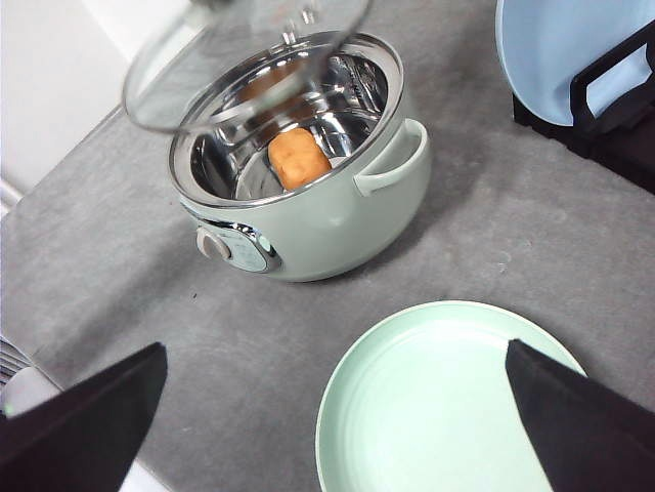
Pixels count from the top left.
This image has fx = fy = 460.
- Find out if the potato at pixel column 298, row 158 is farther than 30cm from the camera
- Yes
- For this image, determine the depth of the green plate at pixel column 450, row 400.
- About 35.6cm
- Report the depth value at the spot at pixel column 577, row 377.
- About 10.0cm
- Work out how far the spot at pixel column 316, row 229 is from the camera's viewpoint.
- About 38.4cm
